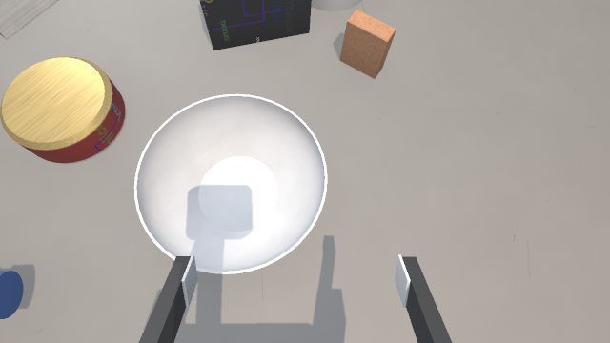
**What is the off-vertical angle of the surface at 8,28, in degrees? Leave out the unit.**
0

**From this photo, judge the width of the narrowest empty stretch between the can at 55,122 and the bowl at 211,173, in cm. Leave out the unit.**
4.8

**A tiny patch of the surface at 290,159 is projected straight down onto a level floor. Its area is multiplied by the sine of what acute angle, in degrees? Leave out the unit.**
53

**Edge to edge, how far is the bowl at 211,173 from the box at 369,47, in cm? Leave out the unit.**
9.0

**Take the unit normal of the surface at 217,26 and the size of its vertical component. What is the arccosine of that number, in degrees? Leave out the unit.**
90

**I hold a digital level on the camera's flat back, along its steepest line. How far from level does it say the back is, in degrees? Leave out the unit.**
21

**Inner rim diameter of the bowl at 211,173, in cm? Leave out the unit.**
13.4

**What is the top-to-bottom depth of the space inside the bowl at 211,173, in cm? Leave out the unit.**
3.8

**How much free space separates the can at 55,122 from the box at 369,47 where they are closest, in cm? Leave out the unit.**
19.8

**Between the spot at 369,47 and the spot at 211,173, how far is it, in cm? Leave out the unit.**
17.1

